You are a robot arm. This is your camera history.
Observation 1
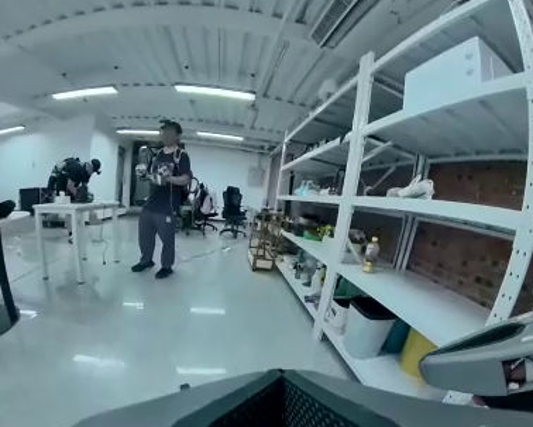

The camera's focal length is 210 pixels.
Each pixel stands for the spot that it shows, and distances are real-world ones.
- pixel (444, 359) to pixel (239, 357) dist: 1.23 m.
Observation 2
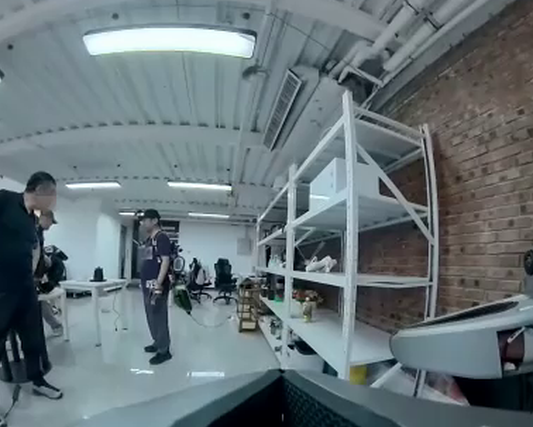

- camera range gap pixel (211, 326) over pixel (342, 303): 1.22 m.
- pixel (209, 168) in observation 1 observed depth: 5.84 m.
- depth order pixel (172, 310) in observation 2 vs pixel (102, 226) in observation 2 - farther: Pixel (102, 226) in observation 2.
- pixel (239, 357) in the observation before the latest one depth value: 1.04 m.
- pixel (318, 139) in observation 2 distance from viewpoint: 2.51 m.
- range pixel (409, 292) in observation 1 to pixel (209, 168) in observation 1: 5.69 m.
